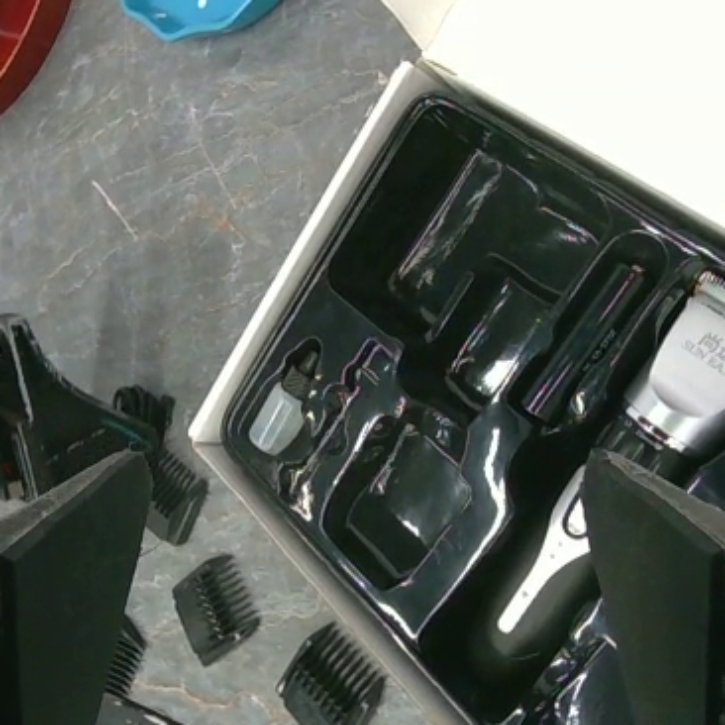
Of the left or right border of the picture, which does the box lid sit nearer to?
Right.

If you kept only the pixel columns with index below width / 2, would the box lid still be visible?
No.

